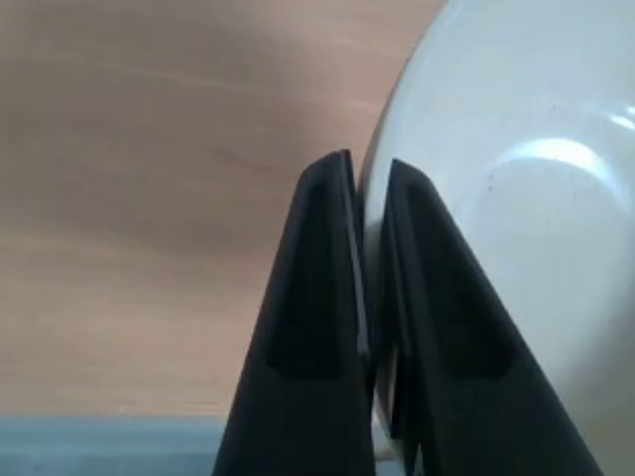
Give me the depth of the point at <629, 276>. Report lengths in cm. Approx. 18 cm
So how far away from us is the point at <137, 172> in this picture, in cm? Approx. 24 cm
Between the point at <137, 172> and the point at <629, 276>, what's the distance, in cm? Approx. 16 cm
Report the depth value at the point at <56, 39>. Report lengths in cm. Approx. 25 cm
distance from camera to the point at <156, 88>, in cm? Approx. 25 cm
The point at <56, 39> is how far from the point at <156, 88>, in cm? Approx. 4 cm
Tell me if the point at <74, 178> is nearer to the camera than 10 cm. No
